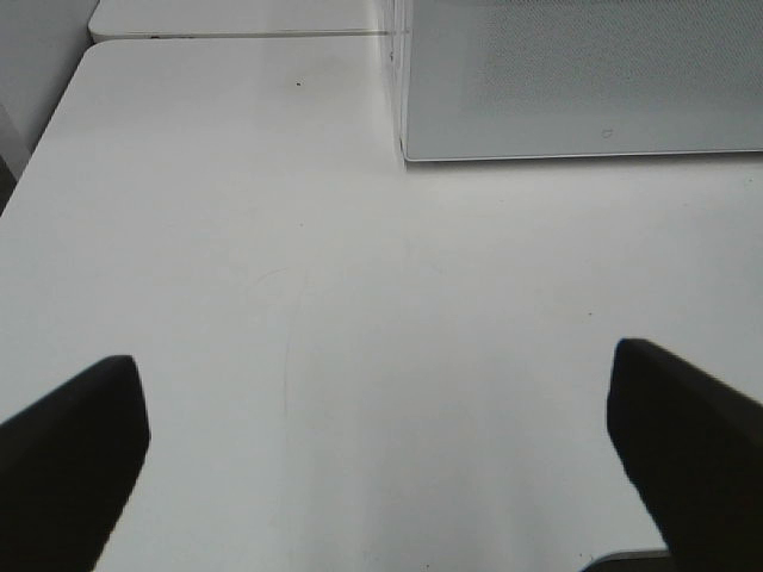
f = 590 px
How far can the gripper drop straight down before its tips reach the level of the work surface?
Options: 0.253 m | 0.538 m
0.253 m
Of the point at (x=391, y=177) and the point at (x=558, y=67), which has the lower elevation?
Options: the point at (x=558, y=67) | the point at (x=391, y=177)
the point at (x=391, y=177)
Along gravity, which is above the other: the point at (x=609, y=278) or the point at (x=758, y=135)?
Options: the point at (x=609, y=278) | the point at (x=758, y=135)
the point at (x=758, y=135)
